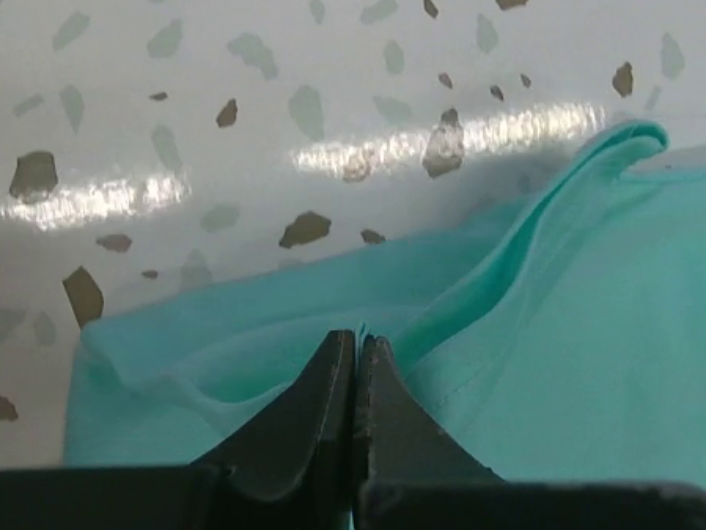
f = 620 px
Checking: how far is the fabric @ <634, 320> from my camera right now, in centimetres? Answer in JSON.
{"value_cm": 23.1}

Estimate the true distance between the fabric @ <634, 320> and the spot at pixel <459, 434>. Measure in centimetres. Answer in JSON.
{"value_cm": 8.1}

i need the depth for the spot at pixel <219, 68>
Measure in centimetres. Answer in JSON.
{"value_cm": 21.0}

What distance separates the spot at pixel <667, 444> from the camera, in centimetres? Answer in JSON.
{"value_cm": 24.0}

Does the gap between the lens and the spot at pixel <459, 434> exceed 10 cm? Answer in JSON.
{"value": true}

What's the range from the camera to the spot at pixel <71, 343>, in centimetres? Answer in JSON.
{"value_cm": 21.6}

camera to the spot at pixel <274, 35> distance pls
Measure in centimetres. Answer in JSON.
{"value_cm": 21.0}

